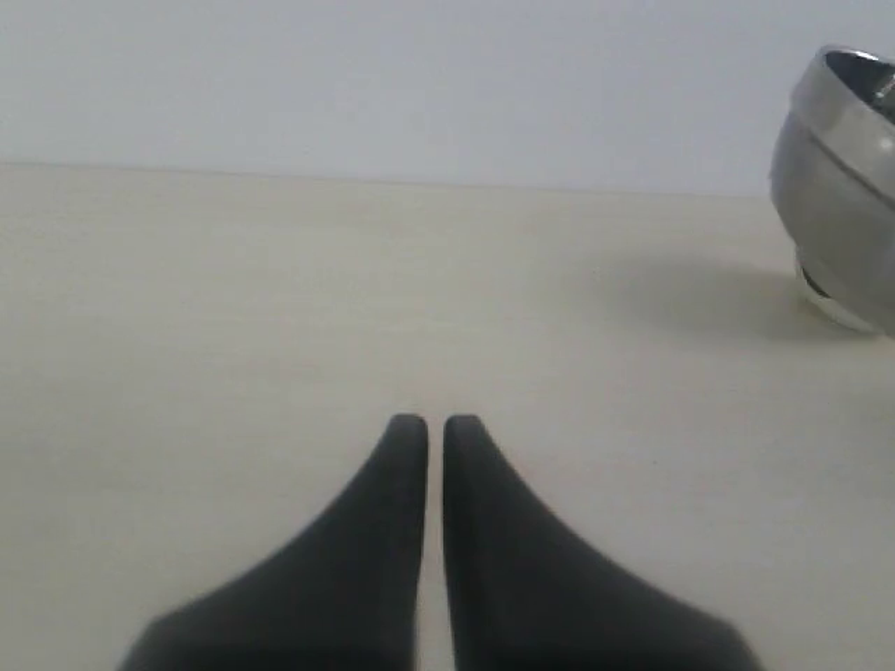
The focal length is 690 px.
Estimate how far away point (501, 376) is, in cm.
43.0
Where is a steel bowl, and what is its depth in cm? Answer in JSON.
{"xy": [843, 196], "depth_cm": 35.3}
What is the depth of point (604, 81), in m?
0.629
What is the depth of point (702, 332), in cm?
47.9
